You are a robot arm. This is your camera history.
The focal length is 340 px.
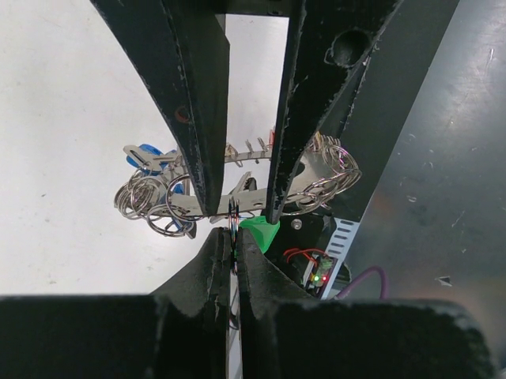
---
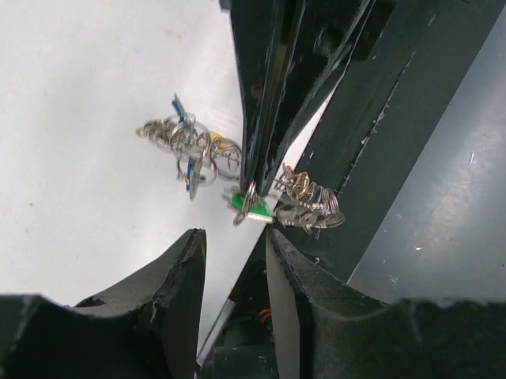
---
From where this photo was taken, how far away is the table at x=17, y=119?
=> 0.396 meters
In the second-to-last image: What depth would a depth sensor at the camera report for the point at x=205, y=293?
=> 0.077 meters
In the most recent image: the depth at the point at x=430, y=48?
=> 0.405 meters
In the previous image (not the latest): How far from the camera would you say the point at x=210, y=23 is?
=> 0.106 meters
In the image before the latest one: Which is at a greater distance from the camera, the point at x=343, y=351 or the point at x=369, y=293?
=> the point at x=369, y=293
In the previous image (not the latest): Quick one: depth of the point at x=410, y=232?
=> 0.453 meters
